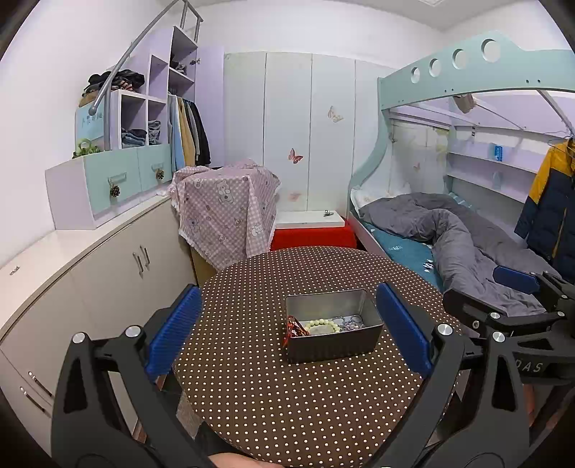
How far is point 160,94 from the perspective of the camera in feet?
3.487

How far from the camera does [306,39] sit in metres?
1.448

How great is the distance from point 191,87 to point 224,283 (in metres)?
1.721

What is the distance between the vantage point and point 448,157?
6.024 ft

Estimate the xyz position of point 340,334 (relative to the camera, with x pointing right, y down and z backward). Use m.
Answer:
(0.071, 0.152, -0.271)

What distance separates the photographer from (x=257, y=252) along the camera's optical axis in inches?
47.47

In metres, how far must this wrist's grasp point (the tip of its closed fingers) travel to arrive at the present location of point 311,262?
0.455

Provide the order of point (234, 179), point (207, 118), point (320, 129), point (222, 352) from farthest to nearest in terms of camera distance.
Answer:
point (320, 129)
point (207, 118)
point (234, 179)
point (222, 352)

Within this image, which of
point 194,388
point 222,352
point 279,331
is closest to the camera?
point 194,388

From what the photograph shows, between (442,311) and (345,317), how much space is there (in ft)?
0.709

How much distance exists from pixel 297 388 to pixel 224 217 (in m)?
1.075

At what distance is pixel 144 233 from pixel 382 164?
1.918m

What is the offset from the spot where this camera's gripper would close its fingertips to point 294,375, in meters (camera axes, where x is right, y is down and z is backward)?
(0.009, 0.188, -0.139)

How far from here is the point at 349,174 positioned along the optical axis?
6.249 feet

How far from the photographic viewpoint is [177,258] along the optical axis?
1155 millimetres

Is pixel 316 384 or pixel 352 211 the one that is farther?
pixel 352 211

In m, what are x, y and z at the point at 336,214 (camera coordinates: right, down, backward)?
(0.413, -0.069, -1.886)

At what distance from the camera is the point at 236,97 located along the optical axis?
161.5 cm

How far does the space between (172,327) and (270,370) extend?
0.869ft

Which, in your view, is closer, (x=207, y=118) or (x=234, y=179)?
(x=234, y=179)

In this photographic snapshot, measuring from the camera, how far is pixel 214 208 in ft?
3.962

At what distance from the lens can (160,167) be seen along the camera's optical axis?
1113 mm

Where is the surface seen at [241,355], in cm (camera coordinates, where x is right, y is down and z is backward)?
(-7.5, 21.0, -30.1)

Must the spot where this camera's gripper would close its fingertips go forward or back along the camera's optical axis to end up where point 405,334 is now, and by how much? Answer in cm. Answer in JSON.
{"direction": "back", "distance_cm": 5.4}

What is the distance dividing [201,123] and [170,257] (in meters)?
1.046

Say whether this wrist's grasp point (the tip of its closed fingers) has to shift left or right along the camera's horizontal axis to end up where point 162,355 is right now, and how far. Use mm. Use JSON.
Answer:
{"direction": "left", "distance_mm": 50}

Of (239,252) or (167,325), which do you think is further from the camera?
(239,252)
